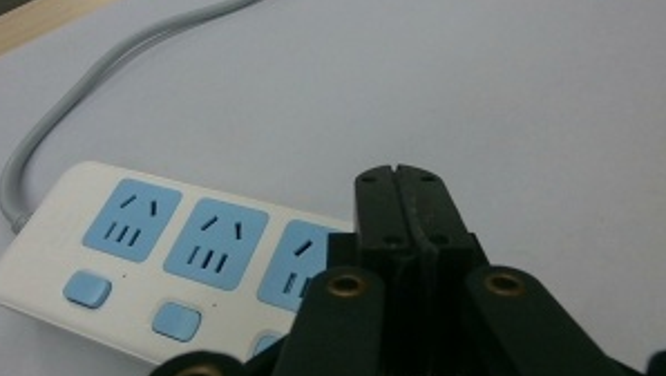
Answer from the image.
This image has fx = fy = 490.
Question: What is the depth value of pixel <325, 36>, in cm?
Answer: 29.0 cm

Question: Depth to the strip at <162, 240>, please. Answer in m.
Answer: 0.199 m

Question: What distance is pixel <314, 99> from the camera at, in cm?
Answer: 26.5 cm

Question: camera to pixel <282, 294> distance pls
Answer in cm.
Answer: 17.7 cm

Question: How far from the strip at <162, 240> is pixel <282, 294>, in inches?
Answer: 2.3 in

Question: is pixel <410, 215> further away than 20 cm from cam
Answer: No

